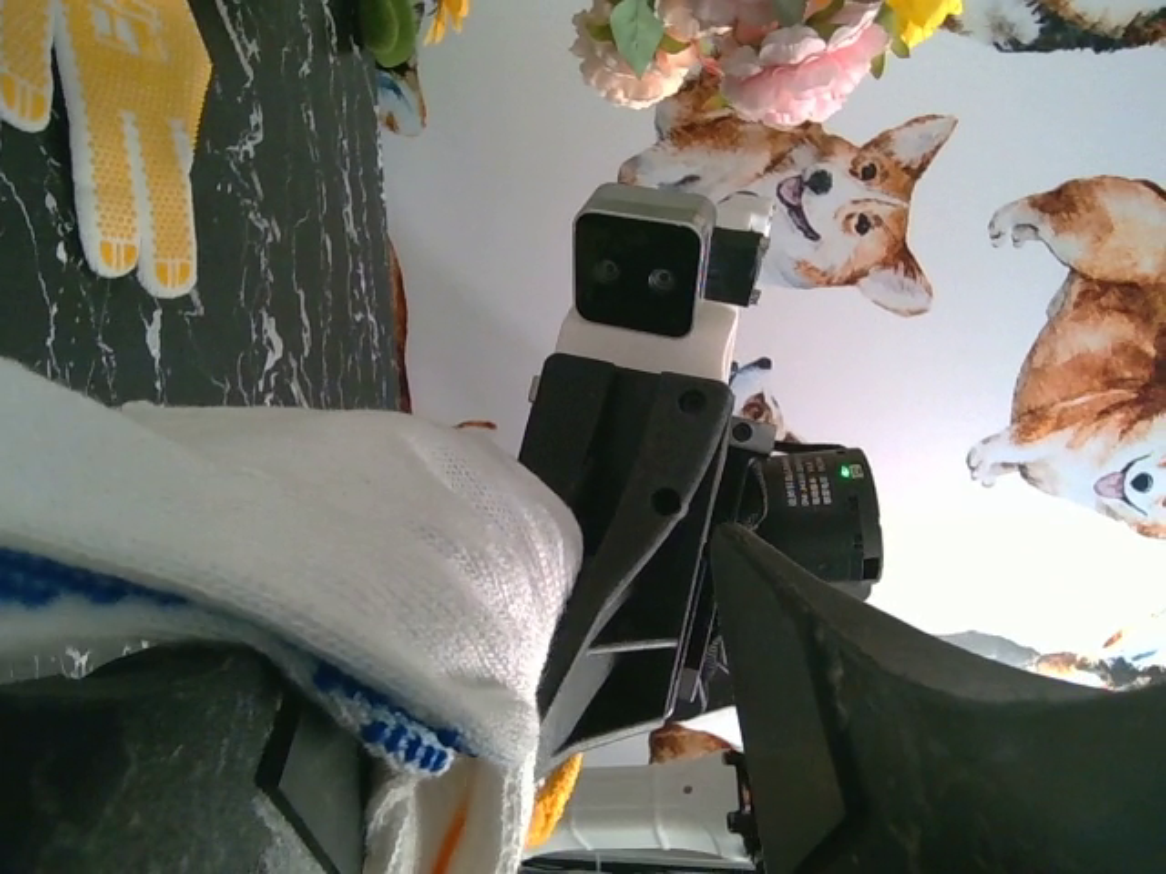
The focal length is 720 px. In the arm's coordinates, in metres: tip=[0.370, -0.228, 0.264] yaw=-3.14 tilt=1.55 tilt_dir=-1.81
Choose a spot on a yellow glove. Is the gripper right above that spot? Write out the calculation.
Yellow glove: at (132, 55)
Spot straight below the gripper: left of the picture
Offset right in the picture ≈ 0.067 m
Offset up in the picture ≈ 0.282 m
Picture right, in the arm's axes = (cos(yaw), sin(yaw)) = (cos(-3.14), sin(-3.14)) = (-1.000, -0.002)
Picture up, in the arm's axes = (-sin(yaw), cos(yaw)) = (0.002, -1.000)
Move = offset right × picture right + offset up × picture up = 0.067 × (-1.000, -0.002) + 0.282 × (0.002, -1.000) = (-0.066, -0.282) m
New position = tip + move = (0.370, -0.228) + (-0.066, -0.282) = (0.304, -0.510) m
Distance to move = √((-0.066)² + (-0.282)²) = 0.290 m
Lined up (within 0.02 m)? 0.290 ≥ 0.02, so no
